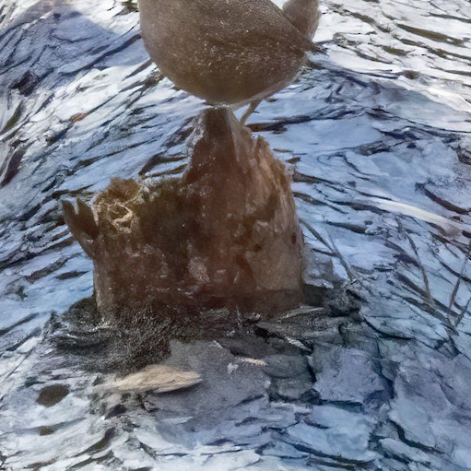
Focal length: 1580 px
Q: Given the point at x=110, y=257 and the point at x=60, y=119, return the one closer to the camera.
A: The point at x=110, y=257
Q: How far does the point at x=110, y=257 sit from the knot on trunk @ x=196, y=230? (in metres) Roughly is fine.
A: 0.03 m
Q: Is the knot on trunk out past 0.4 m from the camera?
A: Yep
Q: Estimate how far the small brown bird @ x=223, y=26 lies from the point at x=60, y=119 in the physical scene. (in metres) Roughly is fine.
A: 0.13 m
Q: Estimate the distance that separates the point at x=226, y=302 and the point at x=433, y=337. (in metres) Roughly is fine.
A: 0.07 m
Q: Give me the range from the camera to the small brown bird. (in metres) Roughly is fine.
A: 0.59 m
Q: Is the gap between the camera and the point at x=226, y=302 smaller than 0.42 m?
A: Nope
